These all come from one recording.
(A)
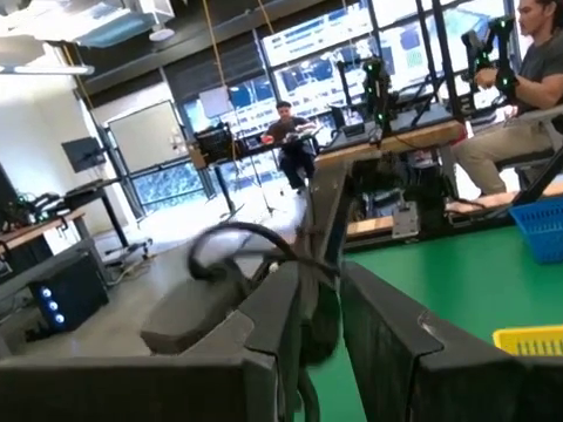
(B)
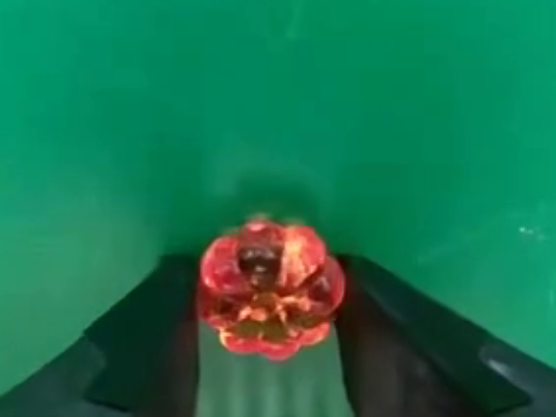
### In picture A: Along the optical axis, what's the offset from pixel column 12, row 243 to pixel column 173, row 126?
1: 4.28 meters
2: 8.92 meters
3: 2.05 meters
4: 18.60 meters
3

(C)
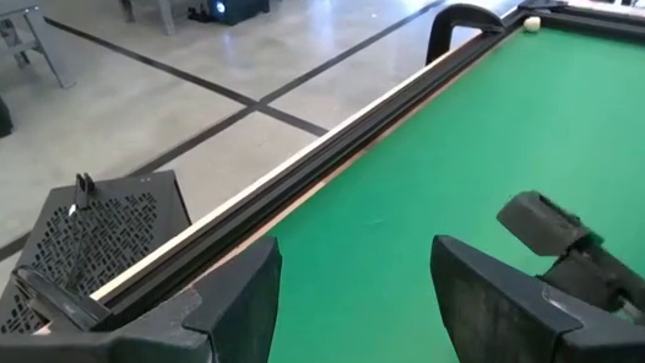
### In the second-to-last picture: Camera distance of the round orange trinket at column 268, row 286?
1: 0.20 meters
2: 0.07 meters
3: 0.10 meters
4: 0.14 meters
3

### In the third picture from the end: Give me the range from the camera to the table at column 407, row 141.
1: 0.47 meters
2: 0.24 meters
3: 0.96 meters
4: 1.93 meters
4

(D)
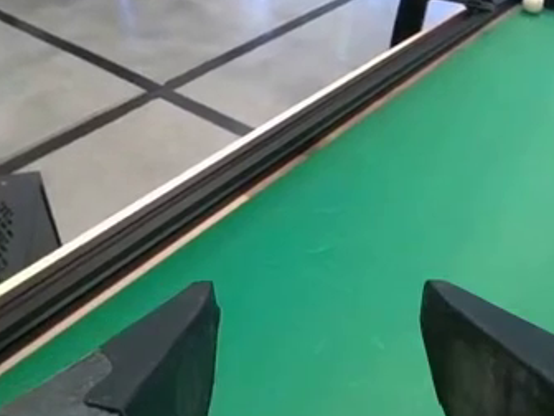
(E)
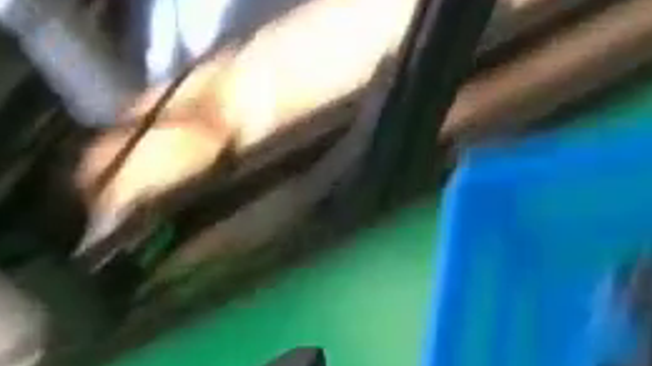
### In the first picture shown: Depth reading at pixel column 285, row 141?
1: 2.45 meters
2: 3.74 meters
2

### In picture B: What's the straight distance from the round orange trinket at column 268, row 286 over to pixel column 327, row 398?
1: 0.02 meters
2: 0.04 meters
2

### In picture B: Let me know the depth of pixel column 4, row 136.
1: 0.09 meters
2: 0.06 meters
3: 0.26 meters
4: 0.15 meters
1

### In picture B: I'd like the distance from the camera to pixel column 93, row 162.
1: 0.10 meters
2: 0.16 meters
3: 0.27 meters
1

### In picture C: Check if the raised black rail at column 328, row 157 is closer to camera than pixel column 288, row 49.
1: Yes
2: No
1

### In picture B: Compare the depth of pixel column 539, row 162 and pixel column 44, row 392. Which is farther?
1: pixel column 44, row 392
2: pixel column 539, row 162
2

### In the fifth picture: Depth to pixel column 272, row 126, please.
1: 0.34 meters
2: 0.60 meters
1

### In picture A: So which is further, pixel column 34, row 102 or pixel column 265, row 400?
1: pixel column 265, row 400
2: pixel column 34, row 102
2

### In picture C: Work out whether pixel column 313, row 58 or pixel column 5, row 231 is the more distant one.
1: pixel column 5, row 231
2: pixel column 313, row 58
2

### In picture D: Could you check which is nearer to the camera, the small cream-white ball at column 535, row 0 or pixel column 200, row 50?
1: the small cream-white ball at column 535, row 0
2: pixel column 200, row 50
1

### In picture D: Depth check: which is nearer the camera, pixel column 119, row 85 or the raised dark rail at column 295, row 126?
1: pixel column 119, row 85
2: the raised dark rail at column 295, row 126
2

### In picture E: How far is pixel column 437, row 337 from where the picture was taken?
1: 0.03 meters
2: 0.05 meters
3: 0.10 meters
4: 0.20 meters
4

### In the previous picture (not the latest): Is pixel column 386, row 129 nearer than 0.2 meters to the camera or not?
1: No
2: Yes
1

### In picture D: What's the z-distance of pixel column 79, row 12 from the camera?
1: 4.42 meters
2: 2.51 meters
2

